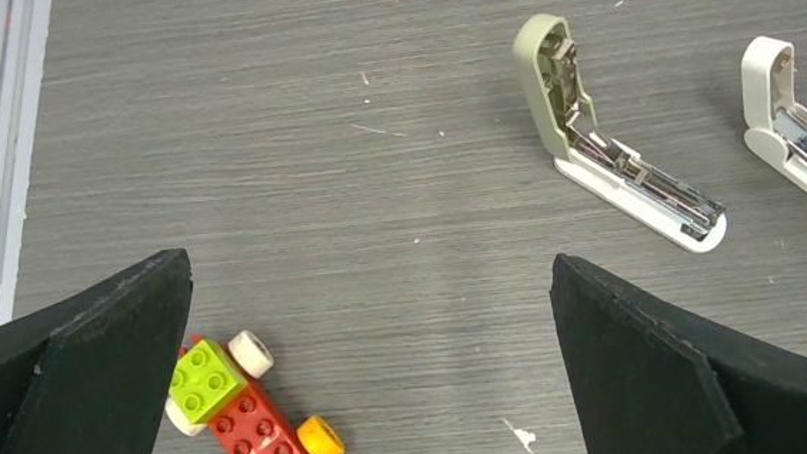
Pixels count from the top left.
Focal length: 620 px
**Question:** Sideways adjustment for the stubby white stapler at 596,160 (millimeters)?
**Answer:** 128 mm right

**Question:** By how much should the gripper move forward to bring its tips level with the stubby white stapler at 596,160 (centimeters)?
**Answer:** 15.6 cm

